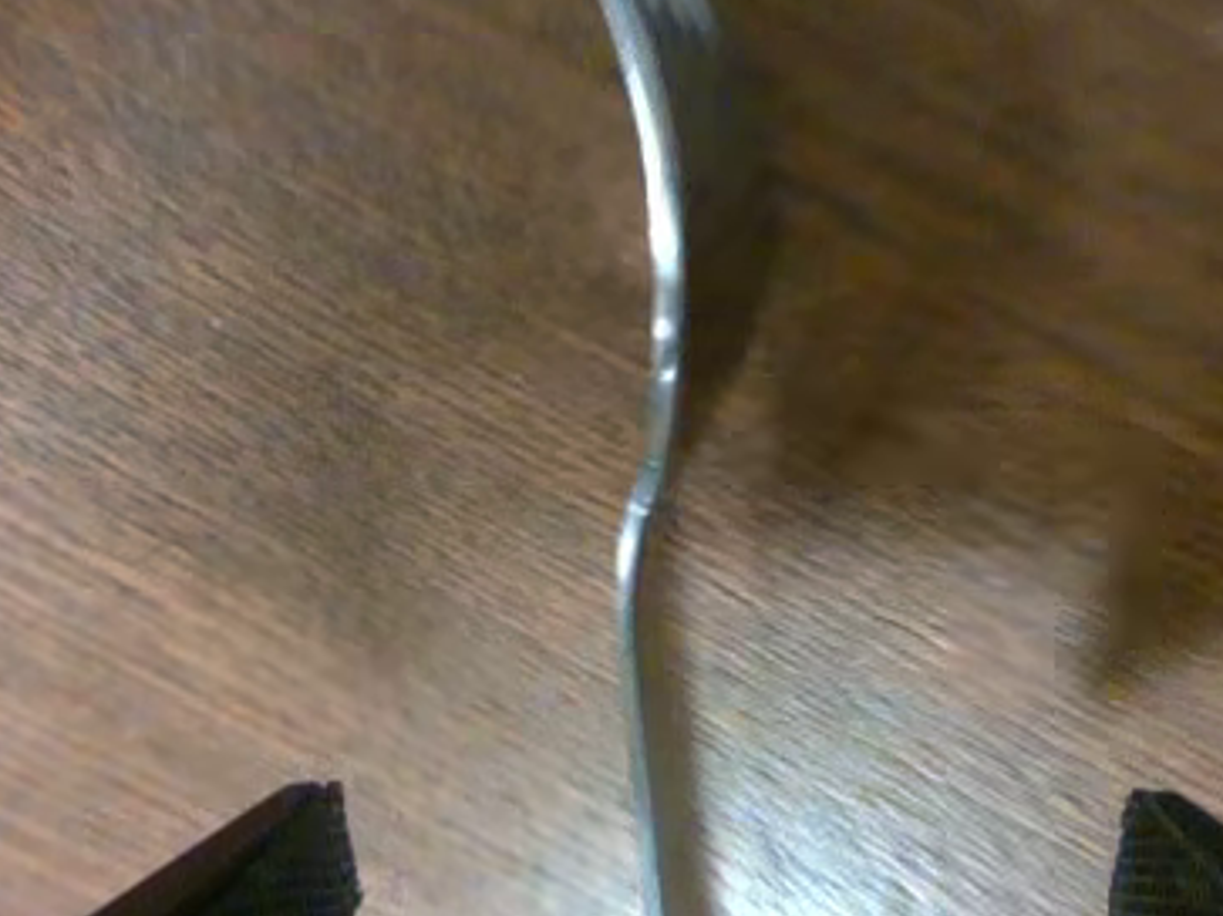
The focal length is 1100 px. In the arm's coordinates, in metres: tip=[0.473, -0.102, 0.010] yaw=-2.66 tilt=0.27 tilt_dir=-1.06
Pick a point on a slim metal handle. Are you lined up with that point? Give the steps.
Slim metal handle: pixel (635, 607)
Spot straight below the gripper: (721, 750)
Error right in the image ≈ -0.009 m
Error up in the image ≈ 0.015 m
Image right, in the arm's axes = (cos(yaw), sin(yaw)) = (cos(-2.66), sin(-2.66)) = (-0.886, -0.463)
Image up, in the arm's axes = (-sin(yaw), cos(yaw)) = (0.463, -0.886)
Move = error right * image right + error up * image up = -0.009 * (-0.886, -0.463) + 0.015 * (0.463, -0.886) = (0.015, -0.009) m
Target = tip + move = (0.473, -0.102) + (0.015, -0.009) = (0.488, -0.111) m
Distance to move = sqrt(0.015^2 + (-0.009)^2) = 0.017 m
Lined up (within 0.02 m)? 0.017 < 0.02, so yes
